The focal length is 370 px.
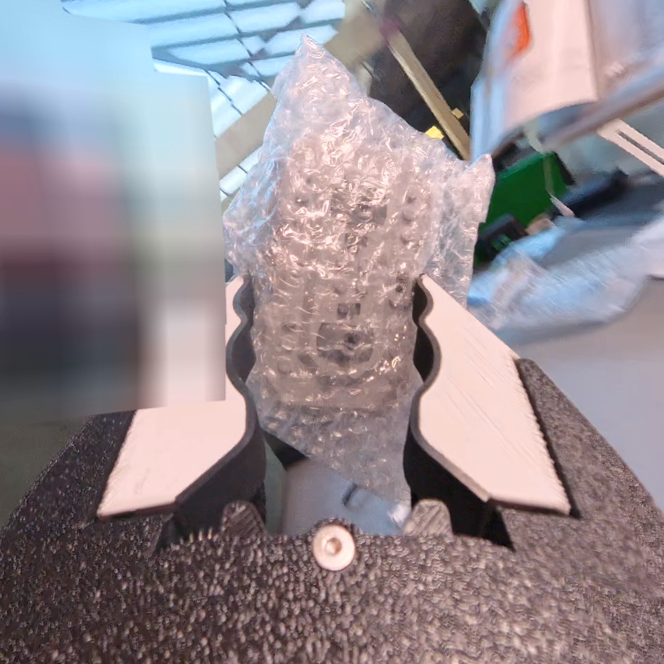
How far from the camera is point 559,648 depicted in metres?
0.045

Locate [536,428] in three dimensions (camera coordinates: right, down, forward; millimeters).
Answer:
(41, 19, 75)

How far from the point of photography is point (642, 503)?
0.205ft

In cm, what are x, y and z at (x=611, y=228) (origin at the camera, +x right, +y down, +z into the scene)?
(38.1, -14.2, 48.5)

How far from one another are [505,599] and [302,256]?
10.0 centimetres

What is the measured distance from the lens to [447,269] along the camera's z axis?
0.141 metres

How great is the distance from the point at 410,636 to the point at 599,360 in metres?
0.334

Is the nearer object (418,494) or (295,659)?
(295,659)

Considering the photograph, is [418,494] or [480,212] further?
[480,212]

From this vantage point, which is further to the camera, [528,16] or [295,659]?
[528,16]

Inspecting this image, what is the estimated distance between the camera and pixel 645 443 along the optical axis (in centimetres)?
22.2

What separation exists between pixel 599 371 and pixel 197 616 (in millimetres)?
339

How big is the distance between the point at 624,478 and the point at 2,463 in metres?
0.366

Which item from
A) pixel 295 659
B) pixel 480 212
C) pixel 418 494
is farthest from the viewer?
pixel 480 212

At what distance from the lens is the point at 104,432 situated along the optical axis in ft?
0.247

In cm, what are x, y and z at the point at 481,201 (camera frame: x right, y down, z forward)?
(5.9, -5.2, 14.1)

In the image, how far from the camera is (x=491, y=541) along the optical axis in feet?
0.213

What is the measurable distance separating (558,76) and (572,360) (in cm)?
24.7

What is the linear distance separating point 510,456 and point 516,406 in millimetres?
14

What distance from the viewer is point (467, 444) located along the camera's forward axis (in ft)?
0.236

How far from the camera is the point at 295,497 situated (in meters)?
0.462

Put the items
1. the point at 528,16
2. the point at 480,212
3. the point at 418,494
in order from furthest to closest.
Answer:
the point at 528,16 > the point at 480,212 > the point at 418,494

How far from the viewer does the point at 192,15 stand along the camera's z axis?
438.9cm
